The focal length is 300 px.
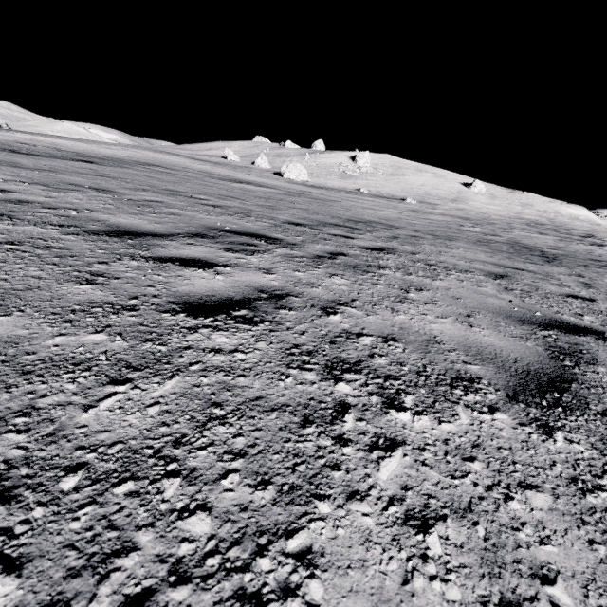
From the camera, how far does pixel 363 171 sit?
59906 mm

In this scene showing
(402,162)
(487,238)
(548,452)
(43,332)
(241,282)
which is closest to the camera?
(548,452)

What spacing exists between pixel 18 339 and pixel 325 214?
9.85 m

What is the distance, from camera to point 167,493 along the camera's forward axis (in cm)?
89

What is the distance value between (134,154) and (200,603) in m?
31.1

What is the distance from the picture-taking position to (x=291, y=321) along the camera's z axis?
6.96 feet

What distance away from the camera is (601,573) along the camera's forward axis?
35.3 inches

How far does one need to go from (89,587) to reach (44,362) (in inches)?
38.5

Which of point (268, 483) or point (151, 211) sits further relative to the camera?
point (151, 211)

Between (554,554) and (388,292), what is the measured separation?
95.7 inches

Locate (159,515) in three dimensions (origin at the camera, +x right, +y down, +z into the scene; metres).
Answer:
(-0.39, 0.58, 0.83)

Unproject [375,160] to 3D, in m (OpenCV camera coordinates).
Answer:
(16.13, -32.16, 68.38)

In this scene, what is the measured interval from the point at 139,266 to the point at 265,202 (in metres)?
8.38

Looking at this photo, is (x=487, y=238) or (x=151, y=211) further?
(x=487, y=238)

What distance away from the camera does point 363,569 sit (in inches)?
31.4

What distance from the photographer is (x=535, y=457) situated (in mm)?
1297

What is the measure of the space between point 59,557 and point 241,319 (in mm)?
1410

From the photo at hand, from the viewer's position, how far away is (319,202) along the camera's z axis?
1608cm

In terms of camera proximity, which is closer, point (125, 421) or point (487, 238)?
point (125, 421)

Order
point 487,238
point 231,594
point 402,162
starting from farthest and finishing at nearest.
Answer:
point 402,162 > point 487,238 > point 231,594

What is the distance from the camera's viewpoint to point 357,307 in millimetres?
2609

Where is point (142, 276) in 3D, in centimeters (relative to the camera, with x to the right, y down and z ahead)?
(-125, -21, 236)

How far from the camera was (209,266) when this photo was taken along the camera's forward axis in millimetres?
2922
